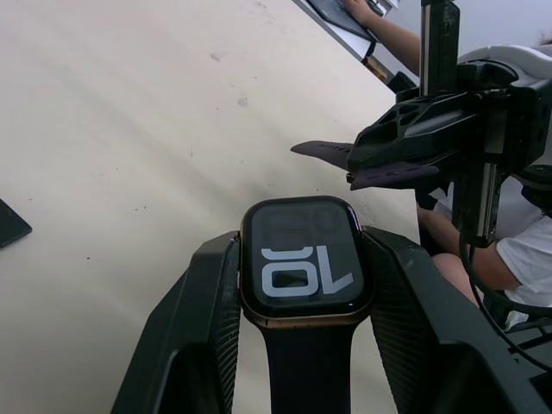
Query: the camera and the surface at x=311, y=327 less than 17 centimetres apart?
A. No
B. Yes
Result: B. Yes
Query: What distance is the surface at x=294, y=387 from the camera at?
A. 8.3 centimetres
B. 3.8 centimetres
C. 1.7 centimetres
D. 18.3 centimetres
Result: A. 8.3 centimetres
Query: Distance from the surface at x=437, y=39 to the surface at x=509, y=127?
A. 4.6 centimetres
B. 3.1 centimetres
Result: A. 4.6 centimetres
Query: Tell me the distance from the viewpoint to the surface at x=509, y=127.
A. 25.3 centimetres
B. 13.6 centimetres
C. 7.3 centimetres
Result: B. 13.6 centimetres
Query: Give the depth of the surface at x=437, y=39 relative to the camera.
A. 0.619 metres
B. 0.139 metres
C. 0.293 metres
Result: B. 0.139 metres
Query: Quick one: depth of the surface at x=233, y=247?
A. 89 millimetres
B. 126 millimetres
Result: A. 89 millimetres
